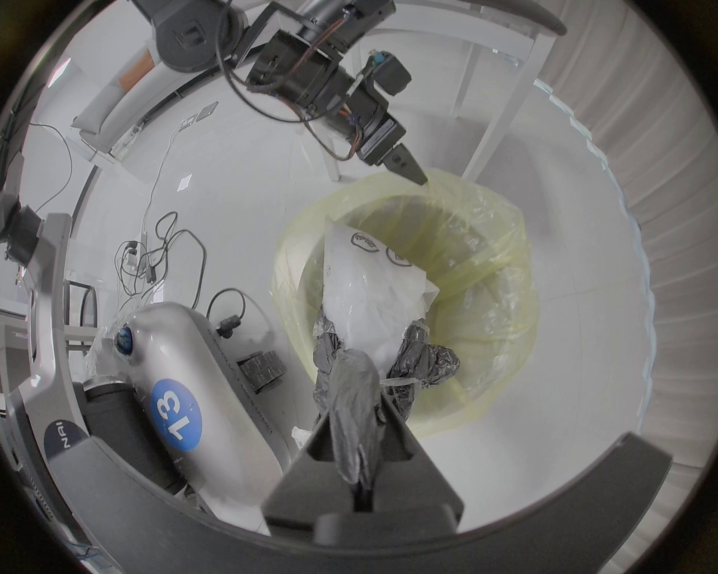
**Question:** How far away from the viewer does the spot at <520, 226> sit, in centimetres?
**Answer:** Approximately 15.6cm

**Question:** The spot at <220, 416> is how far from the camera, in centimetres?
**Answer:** Approximately 16.3cm

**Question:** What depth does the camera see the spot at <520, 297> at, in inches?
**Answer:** Approximately 6.4in

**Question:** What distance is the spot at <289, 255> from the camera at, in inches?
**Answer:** Approximately 7.4in

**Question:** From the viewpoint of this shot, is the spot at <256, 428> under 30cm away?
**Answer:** Yes

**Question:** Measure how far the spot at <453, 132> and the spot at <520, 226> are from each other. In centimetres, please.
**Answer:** Approximately 56.2cm

